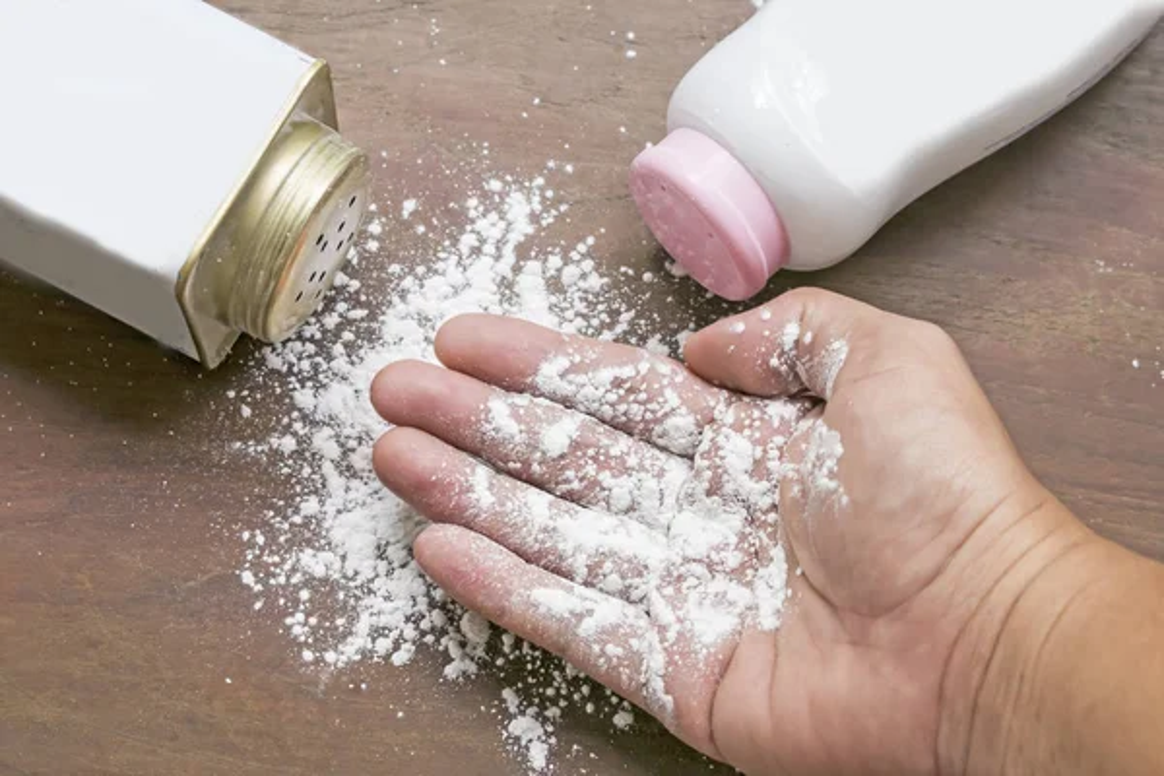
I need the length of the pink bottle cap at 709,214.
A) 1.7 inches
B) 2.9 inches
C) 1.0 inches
A)
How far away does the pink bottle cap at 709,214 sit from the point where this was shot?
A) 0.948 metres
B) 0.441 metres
B)
